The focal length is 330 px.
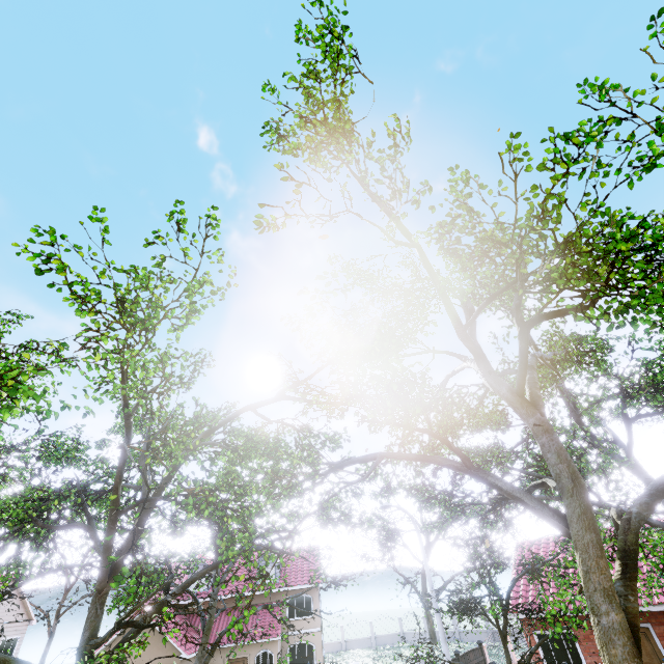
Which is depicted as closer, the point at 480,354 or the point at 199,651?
the point at 480,354

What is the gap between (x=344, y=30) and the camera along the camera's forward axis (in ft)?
23.9

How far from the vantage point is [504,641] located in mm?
12000

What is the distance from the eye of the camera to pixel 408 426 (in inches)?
211

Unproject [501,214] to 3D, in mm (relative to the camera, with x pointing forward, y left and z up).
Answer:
(6594, -3369, 2339)

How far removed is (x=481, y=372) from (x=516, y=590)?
64.7 ft

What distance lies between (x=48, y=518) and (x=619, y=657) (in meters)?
13.9

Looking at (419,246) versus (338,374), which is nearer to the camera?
(338,374)

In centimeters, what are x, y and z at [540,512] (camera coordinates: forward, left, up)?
(574, -360, -311)

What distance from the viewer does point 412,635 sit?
38.3 metres

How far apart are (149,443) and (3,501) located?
3.87 m

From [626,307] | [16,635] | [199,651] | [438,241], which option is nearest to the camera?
[626,307]

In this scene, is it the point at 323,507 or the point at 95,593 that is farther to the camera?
the point at 323,507

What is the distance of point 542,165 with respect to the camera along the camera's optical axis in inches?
220

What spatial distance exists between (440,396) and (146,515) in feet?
31.7

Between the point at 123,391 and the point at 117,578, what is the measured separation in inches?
112

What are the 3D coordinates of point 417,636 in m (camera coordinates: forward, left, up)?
(37.81, -9.75, -34.68)

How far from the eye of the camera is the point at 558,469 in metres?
5.68

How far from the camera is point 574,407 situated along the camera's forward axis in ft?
47.9

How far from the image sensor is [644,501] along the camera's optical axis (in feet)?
17.6

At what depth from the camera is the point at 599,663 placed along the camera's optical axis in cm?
1462

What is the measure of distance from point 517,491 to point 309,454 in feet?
22.5

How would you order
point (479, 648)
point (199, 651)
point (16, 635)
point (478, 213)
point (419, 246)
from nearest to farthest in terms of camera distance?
point (478, 213), point (419, 246), point (199, 651), point (479, 648), point (16, 635)
